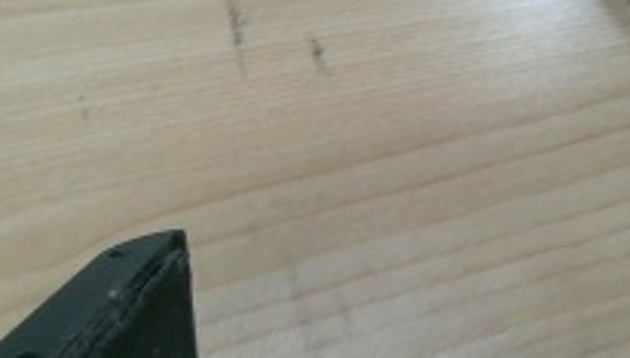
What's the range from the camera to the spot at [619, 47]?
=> Looks like 18.4 cm.
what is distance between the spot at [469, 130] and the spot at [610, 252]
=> They're about 4.7 cm apart.
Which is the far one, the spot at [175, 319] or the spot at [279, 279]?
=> The farther one is the spot at [279, 279].
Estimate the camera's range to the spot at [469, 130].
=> Depth: 16.9 cm.
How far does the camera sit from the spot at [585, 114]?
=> I'd say 17.0 cm.
